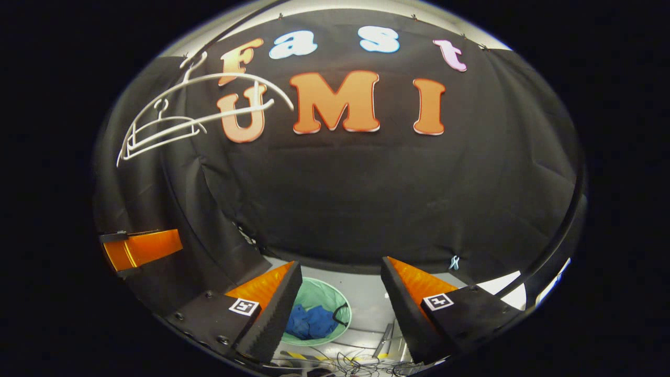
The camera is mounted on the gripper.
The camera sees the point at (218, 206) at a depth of 94.2 cm.
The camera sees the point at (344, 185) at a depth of 81.4 cm.
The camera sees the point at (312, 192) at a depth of 85.6 cm.
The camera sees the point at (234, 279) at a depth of 95.3 cm.
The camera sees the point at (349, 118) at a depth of 64.4 cm.
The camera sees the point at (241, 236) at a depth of 106.7 cm.
